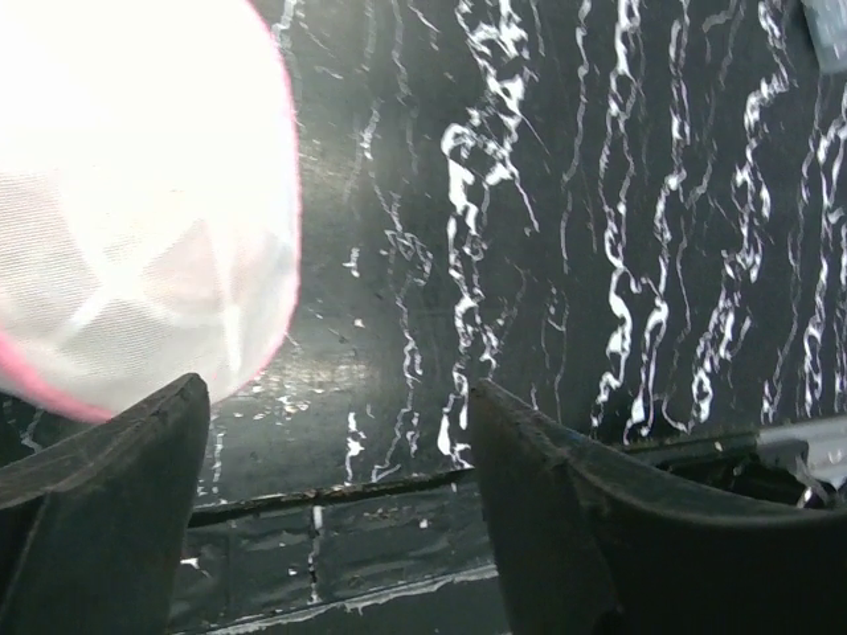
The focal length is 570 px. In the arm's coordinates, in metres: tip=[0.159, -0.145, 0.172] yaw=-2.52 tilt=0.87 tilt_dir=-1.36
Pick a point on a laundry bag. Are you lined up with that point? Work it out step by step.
Laundry bag: pixel (48, 181)
Where the gripper would land if lowered vertically: (252, 350)
Offset right in the image ~ -0.066 m
Offset up in the image ~ 0.056 m
Image right, in the arm's axes = (cos(yaw), sin(yaw)) = (cos(-2.52), sin(-2.52)) = (-0.813, -0.582)
Image up, in the arm's axes = (-sin(yaw), cos(yaw)) = (0.582, -0.813)
Move = offset right * image right + offset up * image up = -0.066 * (-0.813, -0.582) + 0.056 * (0.582, -0.813) = (0.086, -0.007) m
Goal = tip + move = (0.159, -0.145) + (0.086, -0.007) = (0.245, -0.152) m
Distance to move = sqrt(0.086**2 + (-0.007)**2) = 0.086 m
Lined up (within 0.02 m)? 0.086 >= 0.02, so no
